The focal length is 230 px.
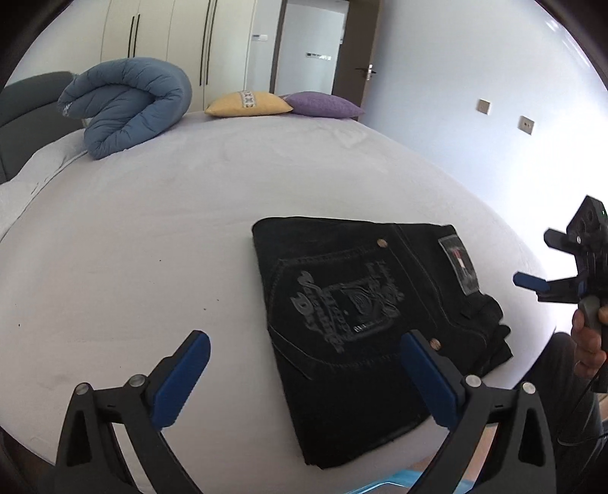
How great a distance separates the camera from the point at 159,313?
219 millimetres

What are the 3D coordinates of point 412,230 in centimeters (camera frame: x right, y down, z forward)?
(14.9, -4.0, 29.7)

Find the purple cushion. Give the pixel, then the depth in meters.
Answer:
[323,105], 1.076 meters

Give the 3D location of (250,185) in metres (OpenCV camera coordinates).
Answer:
(-0.107, -0.149, 0.444)

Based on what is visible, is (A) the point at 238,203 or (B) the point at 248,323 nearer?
(B) the point at 248,323

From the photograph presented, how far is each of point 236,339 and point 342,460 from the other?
0.484 feet

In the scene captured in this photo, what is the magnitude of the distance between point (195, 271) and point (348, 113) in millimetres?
1259

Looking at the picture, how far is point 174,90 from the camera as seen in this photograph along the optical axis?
637 millimetres

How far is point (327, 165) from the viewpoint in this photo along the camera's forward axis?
0.552 meters

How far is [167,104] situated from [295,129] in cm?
54.7

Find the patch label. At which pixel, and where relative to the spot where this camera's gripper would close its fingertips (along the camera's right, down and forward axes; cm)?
[460,266], offset (20.1, -2.7, 12.3)

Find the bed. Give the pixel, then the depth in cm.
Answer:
(228, 213), 36.7 cm

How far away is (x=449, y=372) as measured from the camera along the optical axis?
0.229 ft

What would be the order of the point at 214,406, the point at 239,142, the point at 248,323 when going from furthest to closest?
the point at 239,142 > the point at 248,323 > the point at 214,406

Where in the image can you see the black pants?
(365,312)

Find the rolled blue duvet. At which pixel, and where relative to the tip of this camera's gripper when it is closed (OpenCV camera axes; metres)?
[129,106], offset (-0.690, -0.642, 0.450)

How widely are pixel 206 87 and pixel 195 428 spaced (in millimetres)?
3127

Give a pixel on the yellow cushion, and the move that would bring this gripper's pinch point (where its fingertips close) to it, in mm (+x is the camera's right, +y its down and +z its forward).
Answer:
(247, 103), offset (-295, -853, 878)

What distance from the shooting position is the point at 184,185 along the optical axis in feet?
1.418

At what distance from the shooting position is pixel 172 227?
1.080 feet

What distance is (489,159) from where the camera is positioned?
97.3 cm

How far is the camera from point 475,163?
1.087m

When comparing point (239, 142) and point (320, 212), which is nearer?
point (320, 212)
